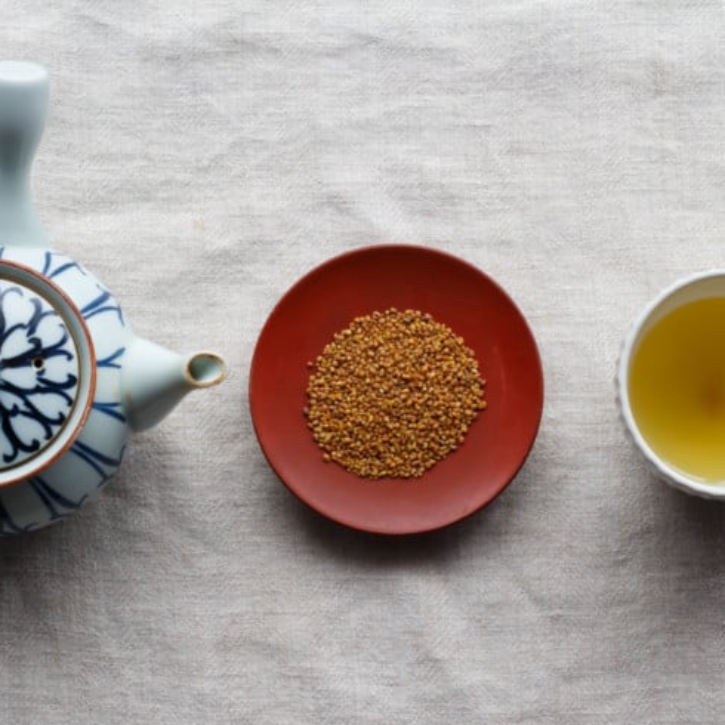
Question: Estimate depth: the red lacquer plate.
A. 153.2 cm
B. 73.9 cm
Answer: B

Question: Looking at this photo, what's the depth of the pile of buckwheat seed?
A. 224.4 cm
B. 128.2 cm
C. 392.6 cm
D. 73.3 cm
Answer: D

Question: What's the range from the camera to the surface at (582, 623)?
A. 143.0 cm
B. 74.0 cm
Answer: B

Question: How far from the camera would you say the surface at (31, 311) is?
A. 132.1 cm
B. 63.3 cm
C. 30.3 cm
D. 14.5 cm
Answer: B

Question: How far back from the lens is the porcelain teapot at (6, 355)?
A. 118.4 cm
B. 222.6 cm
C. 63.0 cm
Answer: C

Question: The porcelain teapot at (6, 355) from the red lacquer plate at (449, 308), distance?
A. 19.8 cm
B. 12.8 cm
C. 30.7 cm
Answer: A

